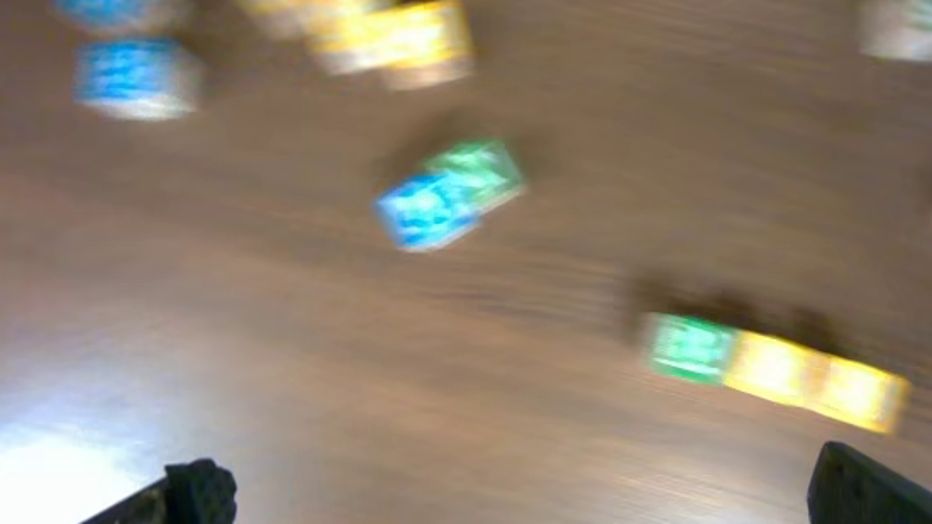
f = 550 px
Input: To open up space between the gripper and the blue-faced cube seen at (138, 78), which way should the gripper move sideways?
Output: right
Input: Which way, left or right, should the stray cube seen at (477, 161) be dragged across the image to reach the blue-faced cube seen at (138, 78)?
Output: left
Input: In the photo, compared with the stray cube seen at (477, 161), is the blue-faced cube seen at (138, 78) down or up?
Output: up
